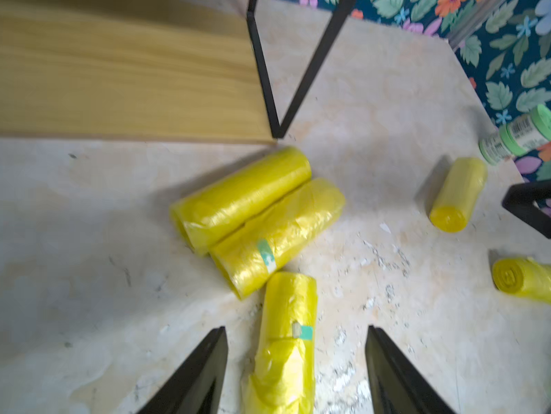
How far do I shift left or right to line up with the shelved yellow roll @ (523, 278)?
333 mm to the right
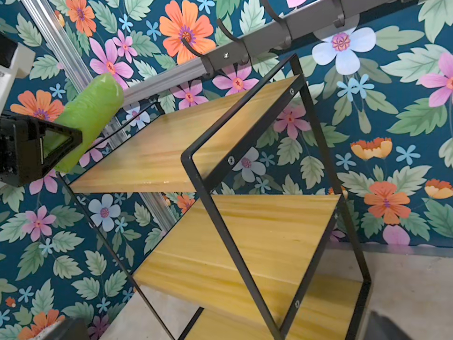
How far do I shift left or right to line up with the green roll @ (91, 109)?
143 mm to the left
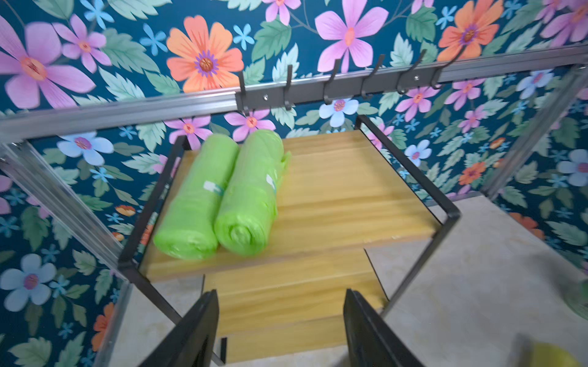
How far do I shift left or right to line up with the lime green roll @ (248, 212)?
29 mm to the left
